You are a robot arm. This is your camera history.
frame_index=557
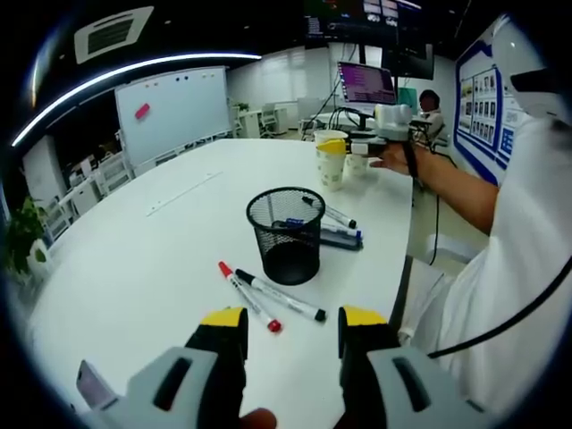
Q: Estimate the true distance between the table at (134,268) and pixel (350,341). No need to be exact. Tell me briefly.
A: I get 39 cm.
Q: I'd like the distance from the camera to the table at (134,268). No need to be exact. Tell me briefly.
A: That's 26 cm.
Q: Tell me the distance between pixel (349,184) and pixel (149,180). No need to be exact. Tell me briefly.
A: Around 85 cm.
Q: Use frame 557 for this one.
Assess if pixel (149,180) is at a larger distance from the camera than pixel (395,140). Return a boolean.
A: true
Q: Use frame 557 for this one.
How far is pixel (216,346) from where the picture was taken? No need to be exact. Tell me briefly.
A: That's 6 cm.
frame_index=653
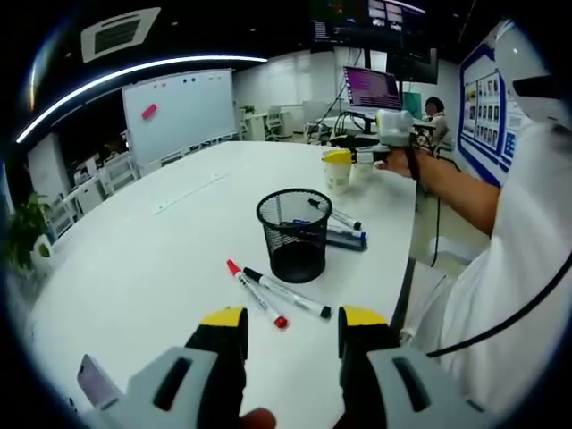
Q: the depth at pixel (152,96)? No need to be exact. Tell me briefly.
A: 80 cm, roughly.
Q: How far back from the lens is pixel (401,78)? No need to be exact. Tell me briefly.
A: Approximately 108 cm.
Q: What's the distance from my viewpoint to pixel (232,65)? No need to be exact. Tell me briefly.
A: The camera is 451 cm from pixel (232,65).
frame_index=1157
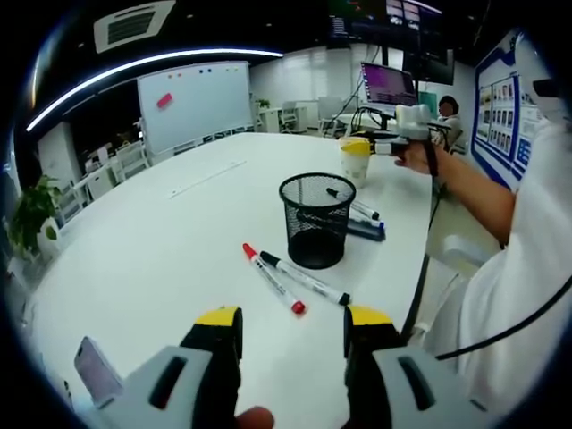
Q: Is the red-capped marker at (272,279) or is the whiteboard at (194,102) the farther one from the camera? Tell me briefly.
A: The whiteboard is further.
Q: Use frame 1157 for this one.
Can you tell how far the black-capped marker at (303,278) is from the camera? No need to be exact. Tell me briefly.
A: 22 cm, roughly.
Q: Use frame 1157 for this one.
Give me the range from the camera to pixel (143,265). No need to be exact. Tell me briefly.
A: 25 cm, roughly.
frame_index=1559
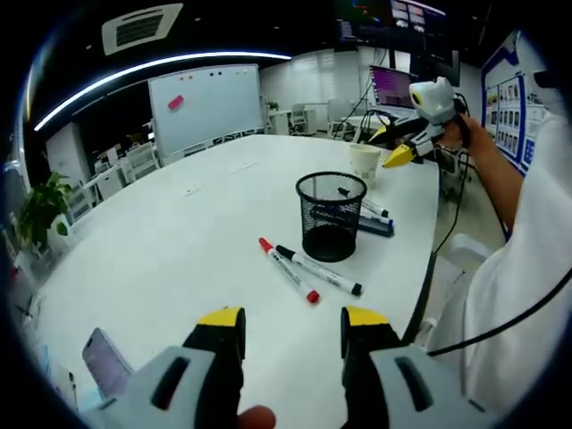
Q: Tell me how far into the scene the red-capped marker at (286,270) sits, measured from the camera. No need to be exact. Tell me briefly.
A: The camera is 24 cm from the red-capped marker at (286,270).
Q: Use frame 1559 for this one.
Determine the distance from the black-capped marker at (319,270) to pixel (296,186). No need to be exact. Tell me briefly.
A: 11 cm or so.
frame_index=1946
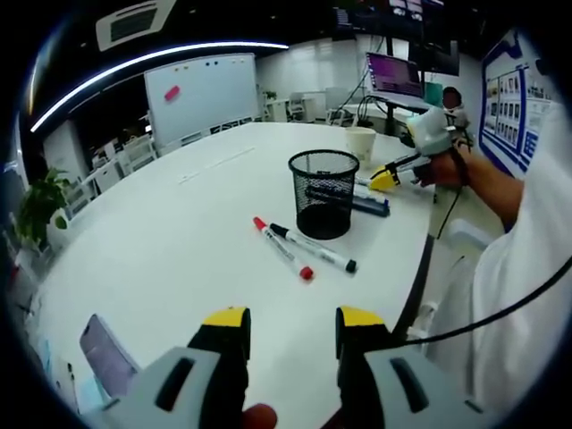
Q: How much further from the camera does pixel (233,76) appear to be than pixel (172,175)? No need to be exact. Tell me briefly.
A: 57 cm farther.
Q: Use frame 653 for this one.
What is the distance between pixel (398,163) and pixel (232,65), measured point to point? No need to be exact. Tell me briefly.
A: approx 683 cm
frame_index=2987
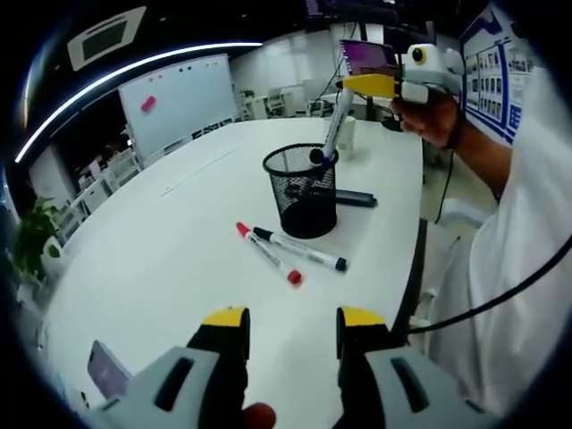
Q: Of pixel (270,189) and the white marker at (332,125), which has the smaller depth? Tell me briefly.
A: That's the white marker at (332,125).
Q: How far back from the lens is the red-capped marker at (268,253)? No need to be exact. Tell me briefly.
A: About 22 cm from the camera.
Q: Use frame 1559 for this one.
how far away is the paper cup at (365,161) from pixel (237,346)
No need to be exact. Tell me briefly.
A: Somewhere around 40 cm.
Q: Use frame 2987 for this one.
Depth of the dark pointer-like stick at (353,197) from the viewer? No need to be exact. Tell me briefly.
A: Looks like 28 cm.
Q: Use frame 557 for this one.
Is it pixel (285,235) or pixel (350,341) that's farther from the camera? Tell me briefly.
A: Pixel (285,235) sits farther back.
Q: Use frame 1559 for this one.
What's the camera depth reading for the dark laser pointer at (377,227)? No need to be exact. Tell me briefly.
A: Close to 29 cm.
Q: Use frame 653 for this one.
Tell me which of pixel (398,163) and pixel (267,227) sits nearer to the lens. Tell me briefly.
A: Pixel (267,227) is nearer the lens.
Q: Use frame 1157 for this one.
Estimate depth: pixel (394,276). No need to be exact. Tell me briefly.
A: That's 22 cm.
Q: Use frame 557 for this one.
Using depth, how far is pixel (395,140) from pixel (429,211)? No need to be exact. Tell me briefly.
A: Around 176 cm, point to point.
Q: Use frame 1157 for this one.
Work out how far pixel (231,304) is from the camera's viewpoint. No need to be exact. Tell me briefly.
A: Estimated at 20 cm.
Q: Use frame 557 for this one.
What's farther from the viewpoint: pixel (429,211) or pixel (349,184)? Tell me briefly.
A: Pixel (429,211) is deeper.
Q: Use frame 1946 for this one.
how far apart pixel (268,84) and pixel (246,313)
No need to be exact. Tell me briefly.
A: Roughly 663 cm in a straight line.
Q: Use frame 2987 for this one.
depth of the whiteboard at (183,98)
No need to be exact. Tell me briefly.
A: Roughly 98 cm from the viewpoint.
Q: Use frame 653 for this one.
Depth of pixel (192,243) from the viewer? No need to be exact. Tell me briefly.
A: Close to 33 cm.
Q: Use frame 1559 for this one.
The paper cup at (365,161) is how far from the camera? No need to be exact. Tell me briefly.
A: About 38 cm.
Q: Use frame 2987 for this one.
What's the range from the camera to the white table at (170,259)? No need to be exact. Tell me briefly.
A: It's about 25 cm away.
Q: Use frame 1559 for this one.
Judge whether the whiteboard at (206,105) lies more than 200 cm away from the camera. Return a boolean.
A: false
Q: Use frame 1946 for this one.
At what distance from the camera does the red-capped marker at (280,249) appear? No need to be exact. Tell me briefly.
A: Depth: 24 cm.
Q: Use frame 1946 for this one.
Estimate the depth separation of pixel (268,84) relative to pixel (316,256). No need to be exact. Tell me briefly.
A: It's 477 cm farther away.
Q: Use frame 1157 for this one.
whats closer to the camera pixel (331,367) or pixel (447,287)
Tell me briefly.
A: Pixel (331,367) is in front.
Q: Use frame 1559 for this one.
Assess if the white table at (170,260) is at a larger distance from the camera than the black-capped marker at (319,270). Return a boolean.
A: true
